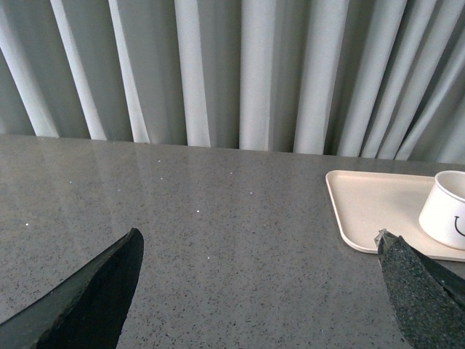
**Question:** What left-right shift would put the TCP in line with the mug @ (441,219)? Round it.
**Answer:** Close to 11 inches right.

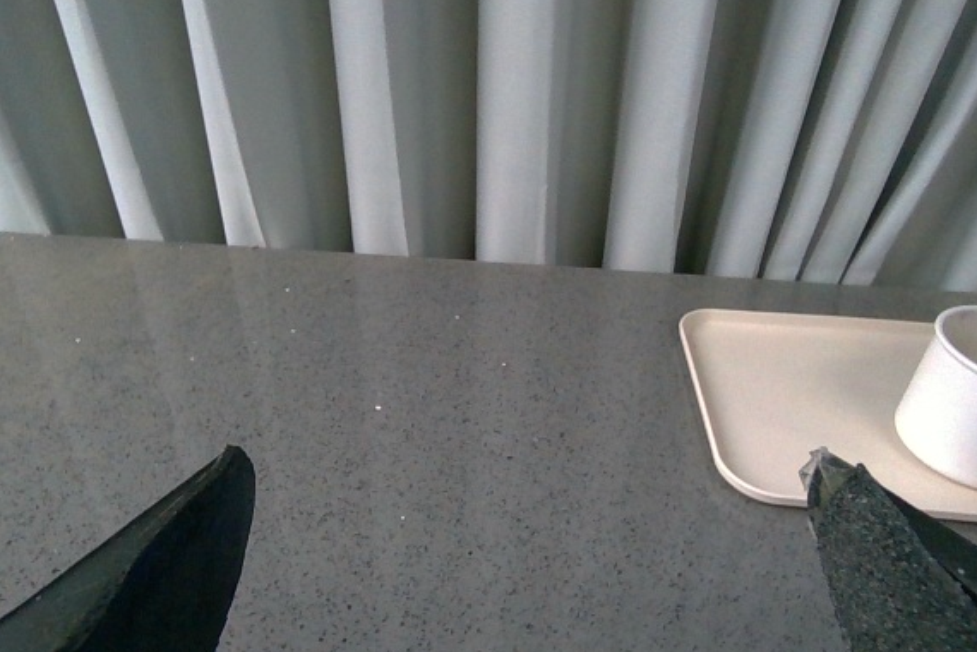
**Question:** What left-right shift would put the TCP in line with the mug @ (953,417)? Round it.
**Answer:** Close to 11 inches right.

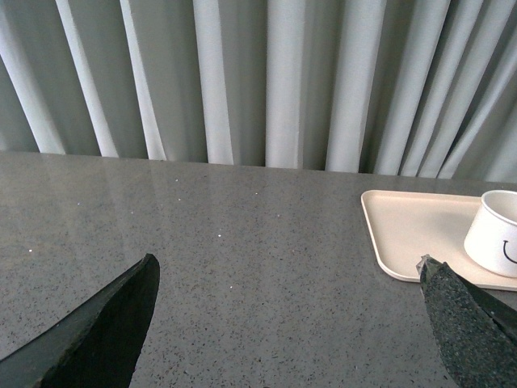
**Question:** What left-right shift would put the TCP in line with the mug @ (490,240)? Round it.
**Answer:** Close to 11 inches right.

